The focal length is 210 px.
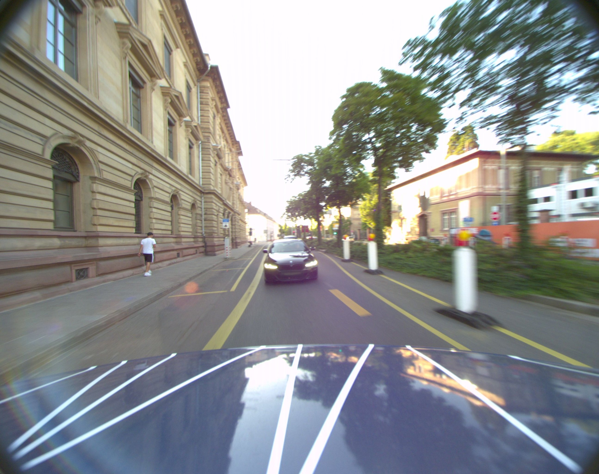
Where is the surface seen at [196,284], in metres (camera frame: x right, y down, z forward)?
(-4.18, 1.80, 8.41)

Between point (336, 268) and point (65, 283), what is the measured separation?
30.8 feet

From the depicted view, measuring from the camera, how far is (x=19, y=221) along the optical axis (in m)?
4.78

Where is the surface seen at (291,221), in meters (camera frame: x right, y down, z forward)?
(-2.07, -4.12, 47.57)

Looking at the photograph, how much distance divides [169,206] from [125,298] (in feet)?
30.8

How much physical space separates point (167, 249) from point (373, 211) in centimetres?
3693

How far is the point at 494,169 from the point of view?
77.1 ft

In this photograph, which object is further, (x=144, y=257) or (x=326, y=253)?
(x=326, y=253)

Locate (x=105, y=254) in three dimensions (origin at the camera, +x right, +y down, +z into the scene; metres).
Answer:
(-6.67, 0.52, 7.20)

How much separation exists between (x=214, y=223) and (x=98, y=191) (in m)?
11.7

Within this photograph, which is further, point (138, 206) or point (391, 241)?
point (391, 241)

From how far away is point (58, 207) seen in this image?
6.68 m

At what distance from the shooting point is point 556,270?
4.46 metres

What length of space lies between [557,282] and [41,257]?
1179 centimetres

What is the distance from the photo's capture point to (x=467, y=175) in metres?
24.6

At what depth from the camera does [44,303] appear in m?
5.09

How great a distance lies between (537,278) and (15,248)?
452 inches

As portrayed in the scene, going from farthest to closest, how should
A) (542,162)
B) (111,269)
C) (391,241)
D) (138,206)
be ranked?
(391,241) > (542,162) > (138,206) > (111,269)

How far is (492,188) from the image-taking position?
77.1 feet

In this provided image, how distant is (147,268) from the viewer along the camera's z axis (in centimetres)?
842

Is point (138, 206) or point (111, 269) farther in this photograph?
point (138, 206)

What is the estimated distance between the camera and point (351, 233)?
61.2 metres

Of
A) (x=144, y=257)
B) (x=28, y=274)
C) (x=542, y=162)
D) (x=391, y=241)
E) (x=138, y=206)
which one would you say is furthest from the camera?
(x=391, y=241)
